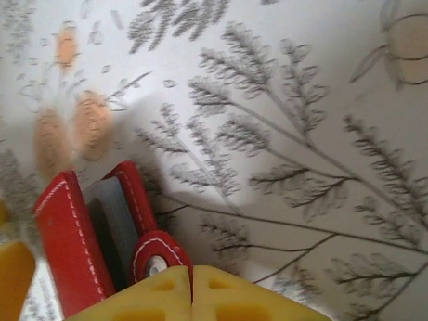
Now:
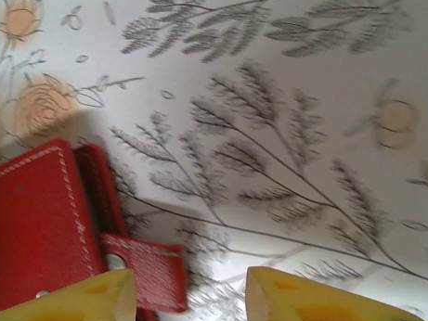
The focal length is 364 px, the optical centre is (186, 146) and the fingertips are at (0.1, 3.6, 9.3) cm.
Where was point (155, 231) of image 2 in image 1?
[182, 228]
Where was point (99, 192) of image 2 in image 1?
[132, 196]
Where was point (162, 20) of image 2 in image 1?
[153, 11]
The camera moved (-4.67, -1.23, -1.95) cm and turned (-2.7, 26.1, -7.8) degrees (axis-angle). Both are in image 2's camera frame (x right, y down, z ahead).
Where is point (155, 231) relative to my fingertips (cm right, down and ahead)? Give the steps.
Match in image 1: (182, 228)
Lens distortion: small
Corrected for the turn = (182, 228) rotated by (2.7, -26.1, 7.8) degrees = (-8, 205)
Shift in x = -8 - 155 = -163 px
Pixels from centre = -8 - 186 = -194 px
Depth = (focal length * move right - pixels from centre * move ahead) / shift = (364 * (-4.67) - (-194) * (-1.95)) / (-163) = (-1699.88 - 378.3) / (-163) = -2078.18 / (-163) = 12.7 cm
Right of the camera = (x - centre x) * depth / focal length = (155 - 186) * 12.7 / 364 = -1.1 cm
Down from the camera = (y - centre y) * depth / focal length = (231 - 146) * 12.7 / 364 = 3.0 cm
From the fingertips = (right, down, depth) - fingertips = (-1.1, 3.0, 12.7) - (0.1, 3.6, 9.3) = (-1.2, -0.6, 3.4) cm
Between the fingers? no
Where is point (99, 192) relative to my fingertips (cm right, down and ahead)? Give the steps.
Match in image 1: (132, 196)
Lens distortion: small
Corrected for the turn = (132, 196) rotated by (2.7, -26.1, 7.8) degrees = (-70, 164)
Shift in x = -70 - 99 = -169 px
Pixels from centre = -70 - 186 = -256 px
Depth = (focal length * move right - pixels from centre * move ahead) / shift = (364 * (-4.67) - (-256) * (-1.95)) / (-169) = (-1699.88 - 499.2) / (-169) = -2199.08 / (-169) = 13.0 cm
Right of the camera = (x - centre x) * depth / focal length = (99 - 186) * 13.0 / 364 = -3.1 cm
Down from the camera = (y - centre y) * depth / focal length = (192 - 146) * 13.0 / 364 = 1.6 cm
From the fingertips = (right, down, depth) - fingertips = (-3.1, 1.6, 13.0) - (0.1, 3.6, 9.3) = (-3.2, -2.0, 3.7) cm
Between the fingers? no
